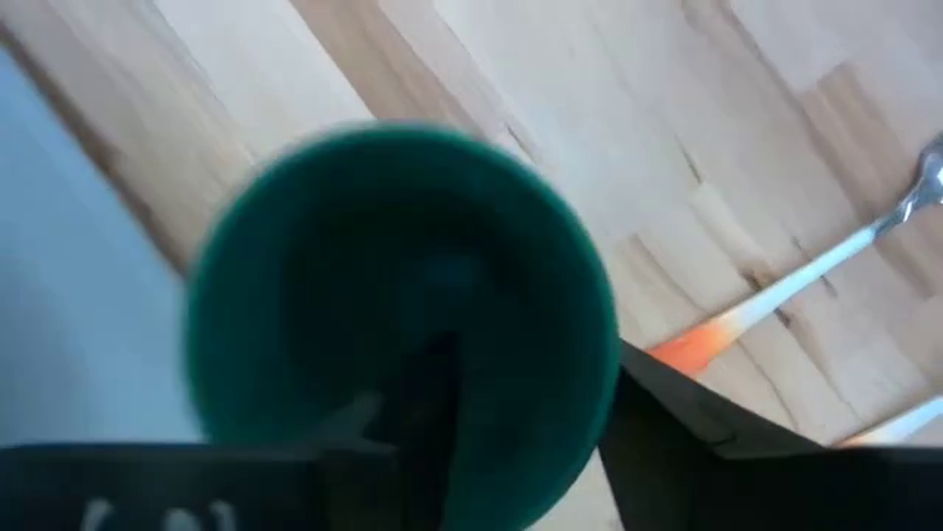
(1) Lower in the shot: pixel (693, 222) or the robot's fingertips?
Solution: The robot's fingertips.
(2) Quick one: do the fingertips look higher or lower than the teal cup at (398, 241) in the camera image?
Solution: Lower.
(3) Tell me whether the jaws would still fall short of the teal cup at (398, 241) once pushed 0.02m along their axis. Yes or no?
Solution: Yes.
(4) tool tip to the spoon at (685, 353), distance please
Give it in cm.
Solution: Approx. 10.2cm.
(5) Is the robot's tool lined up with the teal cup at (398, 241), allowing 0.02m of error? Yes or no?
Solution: No.
